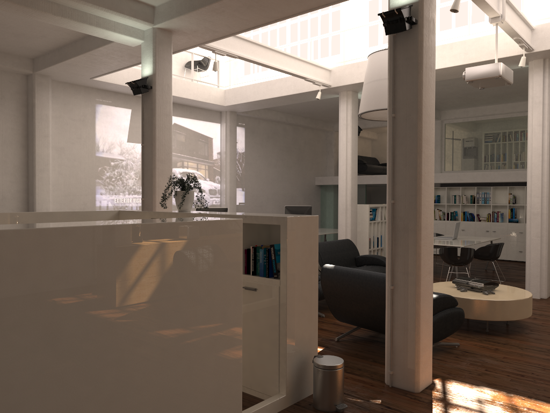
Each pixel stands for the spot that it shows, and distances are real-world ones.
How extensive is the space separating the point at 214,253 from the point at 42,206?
8.99 m

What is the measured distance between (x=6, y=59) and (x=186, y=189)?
7.51 m

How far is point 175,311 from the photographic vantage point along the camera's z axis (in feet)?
12.1

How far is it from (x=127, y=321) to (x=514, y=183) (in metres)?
15.8

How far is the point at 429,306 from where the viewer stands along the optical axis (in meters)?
5.31

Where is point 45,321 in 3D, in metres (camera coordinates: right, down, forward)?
(-1.42, 0.71, 2.95)

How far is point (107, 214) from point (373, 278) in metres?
3.70

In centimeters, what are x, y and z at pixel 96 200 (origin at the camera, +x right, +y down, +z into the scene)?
(-481, -15, 1286)

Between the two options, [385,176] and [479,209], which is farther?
[385,176]

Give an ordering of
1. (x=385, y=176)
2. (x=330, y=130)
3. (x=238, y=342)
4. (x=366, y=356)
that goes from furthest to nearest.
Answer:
1. (x=330, y=130)
2. (x=385, y=176)
3. (x=366, y=356)
4. (x=238, y=342)

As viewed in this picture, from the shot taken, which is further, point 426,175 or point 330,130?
point 330,130

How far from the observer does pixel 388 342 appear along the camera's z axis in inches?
210

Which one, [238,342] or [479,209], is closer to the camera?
[238,342]

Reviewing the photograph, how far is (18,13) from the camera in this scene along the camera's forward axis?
277 inches

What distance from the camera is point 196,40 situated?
8.82m

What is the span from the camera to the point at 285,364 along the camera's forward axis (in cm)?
477

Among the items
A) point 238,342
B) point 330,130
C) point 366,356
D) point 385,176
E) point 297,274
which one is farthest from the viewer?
point 330,130

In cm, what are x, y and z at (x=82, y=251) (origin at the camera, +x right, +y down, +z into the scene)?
(-126, 30, 312)

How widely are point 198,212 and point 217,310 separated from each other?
6.58ft

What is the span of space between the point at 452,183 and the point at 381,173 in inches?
217

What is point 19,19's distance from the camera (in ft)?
28.6

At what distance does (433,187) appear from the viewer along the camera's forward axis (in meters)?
5.33

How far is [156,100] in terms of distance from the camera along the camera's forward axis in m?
8.17
